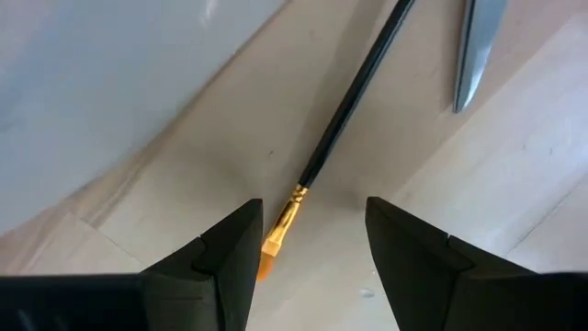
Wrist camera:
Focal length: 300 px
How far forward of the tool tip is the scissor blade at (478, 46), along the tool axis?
0.9 centimeters
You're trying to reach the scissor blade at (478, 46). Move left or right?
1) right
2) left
1) right
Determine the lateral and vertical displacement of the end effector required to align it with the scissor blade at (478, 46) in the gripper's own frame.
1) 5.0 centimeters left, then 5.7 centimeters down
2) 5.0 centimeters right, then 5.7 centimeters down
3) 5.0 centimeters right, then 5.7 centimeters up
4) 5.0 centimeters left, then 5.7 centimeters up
3) 5.0 centimeters right, then 5.7 centimeters up
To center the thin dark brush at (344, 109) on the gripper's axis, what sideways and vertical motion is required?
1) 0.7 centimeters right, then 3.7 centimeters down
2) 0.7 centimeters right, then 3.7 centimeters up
2) 0.7 centimeters right, then 3.7 centimeters up
